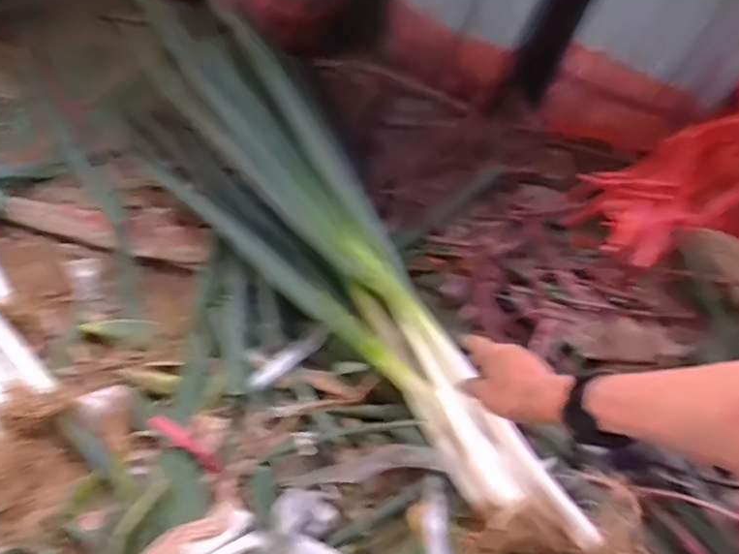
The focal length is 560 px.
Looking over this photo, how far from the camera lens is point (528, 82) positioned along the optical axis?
97.9 centimetres

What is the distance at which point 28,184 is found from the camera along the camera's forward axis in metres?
0.868

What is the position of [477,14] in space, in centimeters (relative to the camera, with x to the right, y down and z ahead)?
(16.9, -41.5, 90.8)

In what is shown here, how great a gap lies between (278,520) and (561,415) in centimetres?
36.1

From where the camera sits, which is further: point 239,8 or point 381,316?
point 239,8

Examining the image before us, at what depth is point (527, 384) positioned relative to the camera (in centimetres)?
53.0

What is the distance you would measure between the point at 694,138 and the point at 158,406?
2.982ft

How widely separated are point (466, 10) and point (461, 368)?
1.902 feet

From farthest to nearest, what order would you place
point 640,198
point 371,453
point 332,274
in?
point 640,198, point 332,274, point 371,453

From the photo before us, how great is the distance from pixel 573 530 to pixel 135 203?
2.486ft

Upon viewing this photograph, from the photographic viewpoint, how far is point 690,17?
0.838 meters

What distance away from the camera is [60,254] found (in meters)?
0.823

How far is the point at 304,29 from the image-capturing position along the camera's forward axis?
3.425ft

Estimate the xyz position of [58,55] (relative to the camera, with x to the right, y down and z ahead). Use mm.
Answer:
(-604, -429, 1073)

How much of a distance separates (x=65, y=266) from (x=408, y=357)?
514mm

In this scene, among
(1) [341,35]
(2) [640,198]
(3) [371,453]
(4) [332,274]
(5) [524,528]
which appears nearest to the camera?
(5) [524,528]

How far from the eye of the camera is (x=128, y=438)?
0.694 m

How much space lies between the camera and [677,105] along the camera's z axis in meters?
0.901

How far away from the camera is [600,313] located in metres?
0.823

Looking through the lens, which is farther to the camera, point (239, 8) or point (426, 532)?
point (239, 8)

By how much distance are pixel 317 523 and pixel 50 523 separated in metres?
0.307

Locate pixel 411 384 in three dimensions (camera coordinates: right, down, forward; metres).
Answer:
(0.053, 0.138, 0.719)
